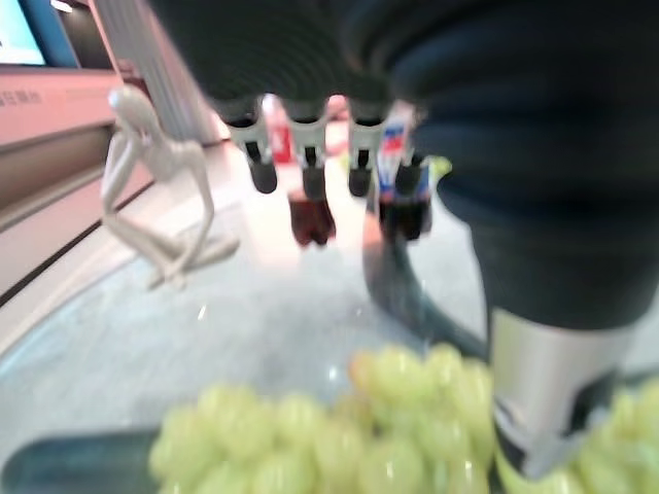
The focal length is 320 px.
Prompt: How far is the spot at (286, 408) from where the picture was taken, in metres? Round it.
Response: 0.13

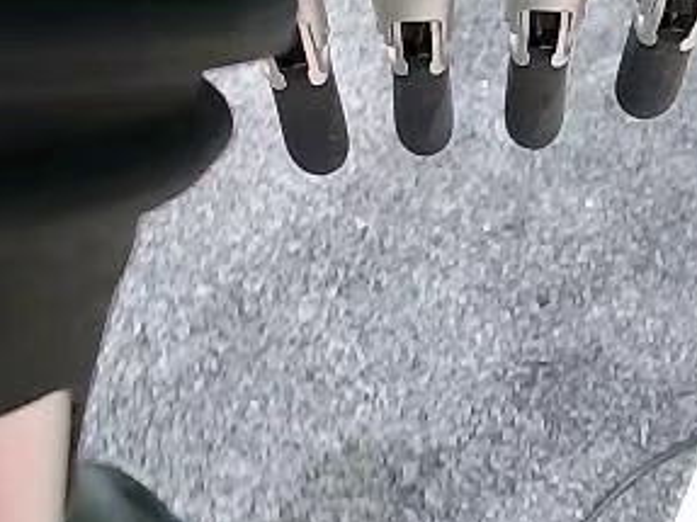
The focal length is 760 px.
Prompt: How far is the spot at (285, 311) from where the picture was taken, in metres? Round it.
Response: 0.53

